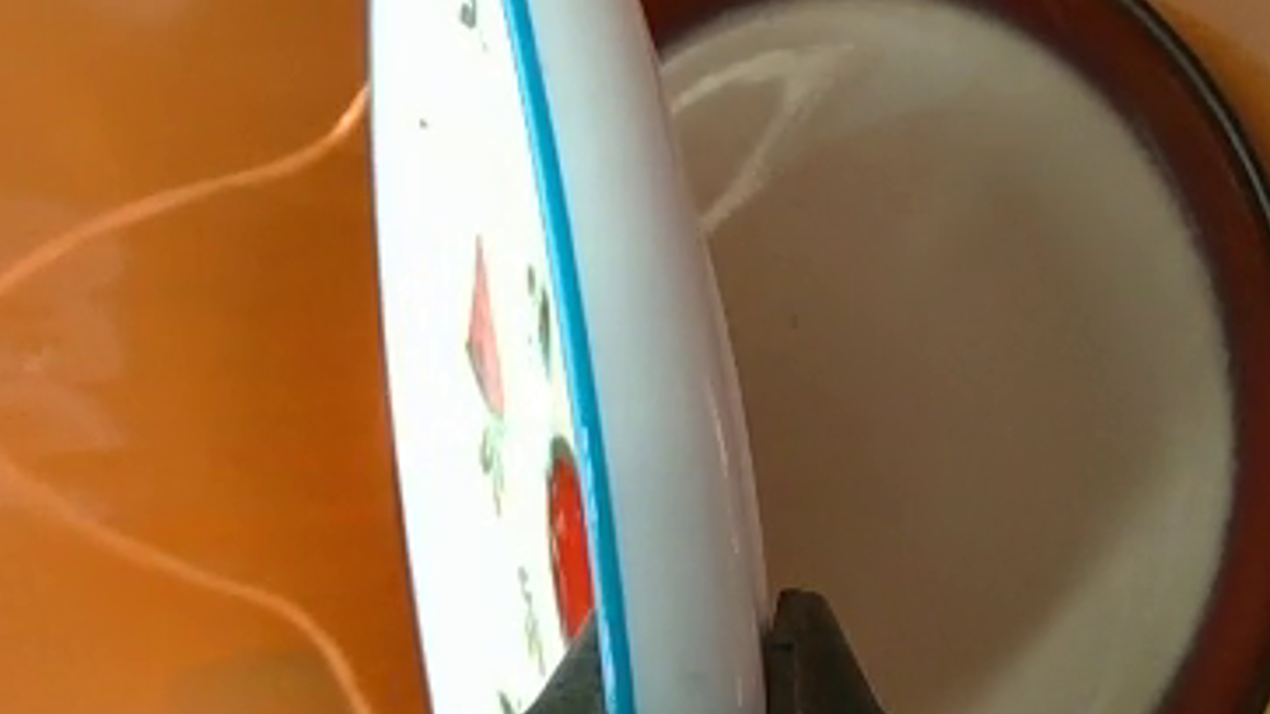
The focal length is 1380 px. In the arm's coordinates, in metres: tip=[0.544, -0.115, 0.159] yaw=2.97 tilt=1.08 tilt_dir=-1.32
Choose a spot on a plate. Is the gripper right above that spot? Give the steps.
Plate: pixel (540, 442)
Going straight down, the gripper lands at: (1105, 593)
Offset right in the image ≈ -0.066 m
Offset up in the image ≈ 0.025 m
Image right, in the arm's axes = (cos(yaw), sin(yaw)) = (cos(2.97), sin(2.97)) = (-0.985, 0.171)
Image up, in the arm's axes = (-sin(yaw), cos(yaw)) = (-0.171, -0.985)
Move = offset right × image right + offset up × image up = -0.066 × (-0.985, 0.171) + 0.025 × (-0.171, -0.985) = (0.061, -0.036) m
New position = tip + move = (0.544, -0.115) + (0.061, -0.036) = (0.605, -0.151) m
Length of the move = √(0.061² + (-0.036)²) = 0.071 m
Lined up (within 0.02 m)? 0.071 ≥ 0.02, so no
